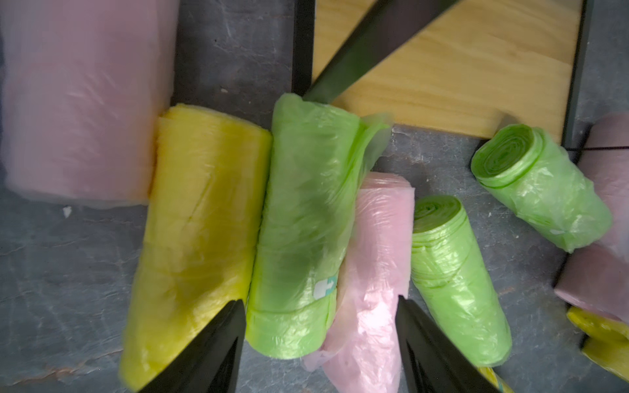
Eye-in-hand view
Q1. With the gripper at the image centre, which of its sides is more likely to bump the yellow roll at x=200, y=221, left or right?
A1. left

Q2. Which direction, left or right, must x grow across the image so that the green roll at x=303, y=221 gets a smaller x than the yellow roll at x=200, y=221?
A2. left

